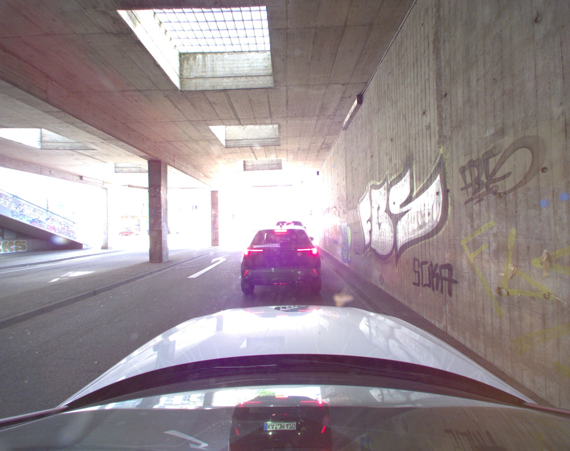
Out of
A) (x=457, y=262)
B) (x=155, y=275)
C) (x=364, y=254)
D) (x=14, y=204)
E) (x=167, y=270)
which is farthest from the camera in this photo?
(x=14, y=204)

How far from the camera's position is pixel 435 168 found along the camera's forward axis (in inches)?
115

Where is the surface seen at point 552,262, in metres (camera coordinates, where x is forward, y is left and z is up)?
(1.65, -2.04, -0.29)

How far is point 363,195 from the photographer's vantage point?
5714 mm

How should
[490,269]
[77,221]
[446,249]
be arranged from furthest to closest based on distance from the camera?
1. [77,221]
2. [446,249]
3. [490,269]

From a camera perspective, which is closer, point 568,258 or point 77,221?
point 568,258

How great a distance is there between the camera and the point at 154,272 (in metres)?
7.00

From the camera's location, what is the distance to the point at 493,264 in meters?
2.13

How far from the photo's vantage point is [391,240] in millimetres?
4243

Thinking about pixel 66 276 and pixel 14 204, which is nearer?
pixel 66 276

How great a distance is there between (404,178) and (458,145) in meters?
1.14

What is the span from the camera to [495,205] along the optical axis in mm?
2102

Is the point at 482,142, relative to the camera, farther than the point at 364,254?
No

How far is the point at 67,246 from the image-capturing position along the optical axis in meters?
15.5

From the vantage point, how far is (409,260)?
142 inches

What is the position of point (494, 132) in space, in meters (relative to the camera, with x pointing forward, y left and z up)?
(2.09, -2.02, 0.89)

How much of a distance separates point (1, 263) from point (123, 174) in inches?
259

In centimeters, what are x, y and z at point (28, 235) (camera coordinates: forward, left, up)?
(1384, 1693, -75)

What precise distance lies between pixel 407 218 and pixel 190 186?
16734 mm

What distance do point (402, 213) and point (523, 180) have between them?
6.40ft

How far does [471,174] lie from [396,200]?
1647 millimetres

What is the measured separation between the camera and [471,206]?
7.81ft

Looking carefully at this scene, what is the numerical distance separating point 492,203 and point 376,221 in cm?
278
